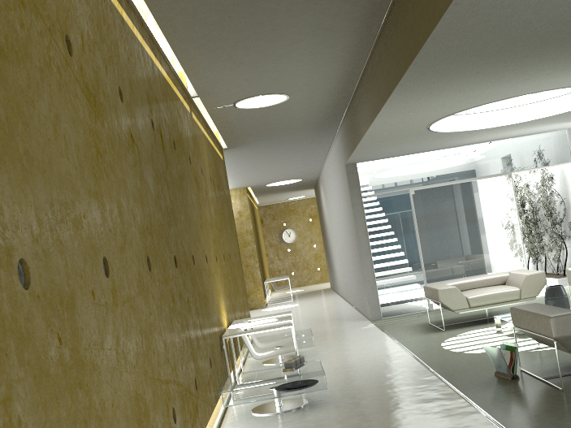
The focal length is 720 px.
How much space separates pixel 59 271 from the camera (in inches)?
102

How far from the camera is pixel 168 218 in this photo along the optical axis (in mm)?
5249

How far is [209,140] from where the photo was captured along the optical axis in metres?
10.00

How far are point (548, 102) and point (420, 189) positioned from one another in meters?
2.75

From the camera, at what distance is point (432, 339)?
8.91m

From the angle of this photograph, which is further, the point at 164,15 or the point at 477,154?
the point at 477,154

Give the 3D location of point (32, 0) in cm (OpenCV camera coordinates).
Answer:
(-97, -82, 286)

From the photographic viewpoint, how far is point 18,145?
239 centimetres

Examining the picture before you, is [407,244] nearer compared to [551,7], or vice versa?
[551,7]

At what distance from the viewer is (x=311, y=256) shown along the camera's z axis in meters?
27.3

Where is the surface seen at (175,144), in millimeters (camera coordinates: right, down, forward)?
(-956, -596, 6331)

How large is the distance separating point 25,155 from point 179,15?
3.42 m

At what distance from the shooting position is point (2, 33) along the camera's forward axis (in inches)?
95.9

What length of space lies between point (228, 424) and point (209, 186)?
355cm

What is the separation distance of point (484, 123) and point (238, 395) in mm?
6005

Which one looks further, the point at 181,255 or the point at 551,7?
the point at 181,255

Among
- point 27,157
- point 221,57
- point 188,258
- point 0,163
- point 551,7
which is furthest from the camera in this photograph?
point 221,57

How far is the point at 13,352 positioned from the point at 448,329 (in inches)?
323

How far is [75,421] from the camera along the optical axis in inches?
96.8

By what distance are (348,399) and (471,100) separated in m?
3.62

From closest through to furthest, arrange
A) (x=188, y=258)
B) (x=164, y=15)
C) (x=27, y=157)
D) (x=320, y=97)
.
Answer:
(x=27, y=157)
(x=164, y=15)
(x=188, y=258)
(x=320, y=97)

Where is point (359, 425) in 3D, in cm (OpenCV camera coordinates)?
(56, 160, 535)

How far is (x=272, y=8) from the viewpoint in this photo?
19.0 ft
